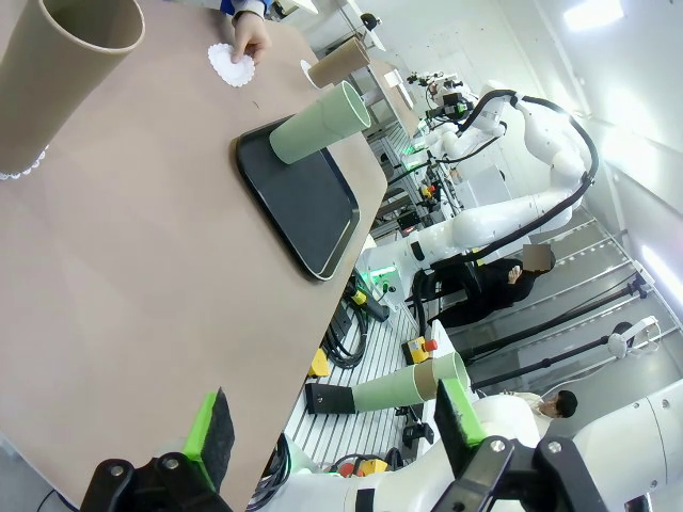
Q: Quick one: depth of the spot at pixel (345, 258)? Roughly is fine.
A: 71 cm
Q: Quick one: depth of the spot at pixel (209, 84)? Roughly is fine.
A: 53 cm
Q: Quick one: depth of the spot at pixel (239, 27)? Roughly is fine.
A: 61 cm
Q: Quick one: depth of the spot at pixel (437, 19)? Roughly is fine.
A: 428 cm
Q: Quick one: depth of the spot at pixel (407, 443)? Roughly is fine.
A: 92 cm
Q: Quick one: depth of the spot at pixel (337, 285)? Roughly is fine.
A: 65 cm
